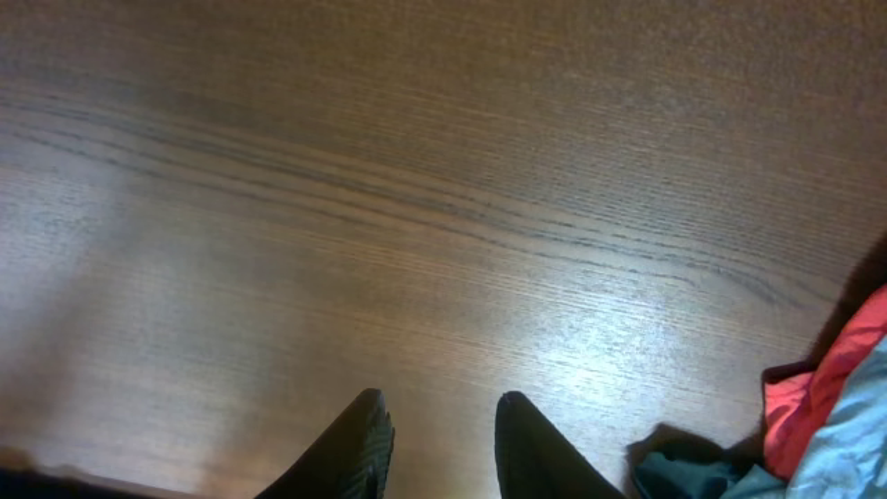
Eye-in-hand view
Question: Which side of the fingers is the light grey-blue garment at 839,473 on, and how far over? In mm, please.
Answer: 235 mm right

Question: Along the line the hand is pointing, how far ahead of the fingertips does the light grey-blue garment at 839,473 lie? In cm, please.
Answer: roughly 11.4 cm

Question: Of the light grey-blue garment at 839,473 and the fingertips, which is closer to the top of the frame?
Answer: the fingertips

